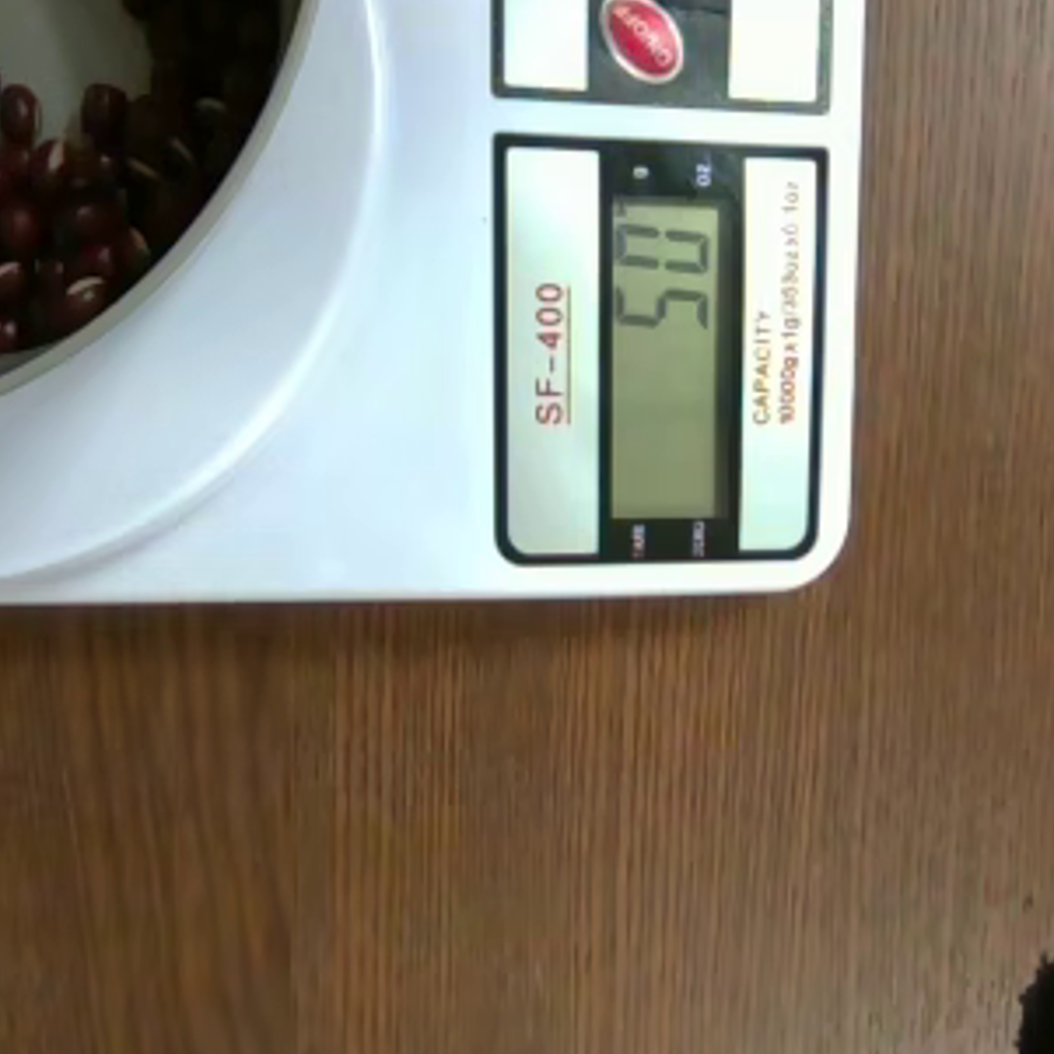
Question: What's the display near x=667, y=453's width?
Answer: 1.9 centimeters.

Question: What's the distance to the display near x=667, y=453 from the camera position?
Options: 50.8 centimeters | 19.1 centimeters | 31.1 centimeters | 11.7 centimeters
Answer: 19.1 centimeters

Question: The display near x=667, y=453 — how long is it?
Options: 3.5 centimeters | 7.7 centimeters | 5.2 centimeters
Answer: 5.2 centimeters

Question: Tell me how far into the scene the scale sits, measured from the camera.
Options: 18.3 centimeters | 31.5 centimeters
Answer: 18.3 centimeters

